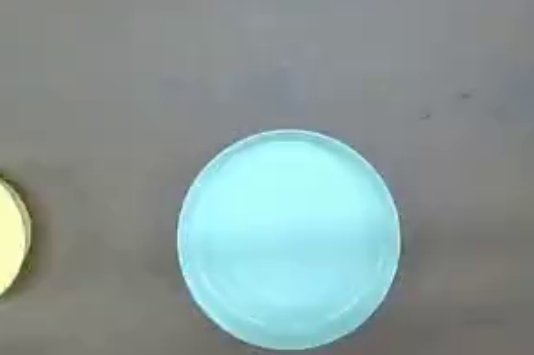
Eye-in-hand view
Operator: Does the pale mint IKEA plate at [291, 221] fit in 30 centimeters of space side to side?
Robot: Yes.
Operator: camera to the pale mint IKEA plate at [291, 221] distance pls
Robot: About 58.6 centimeters.
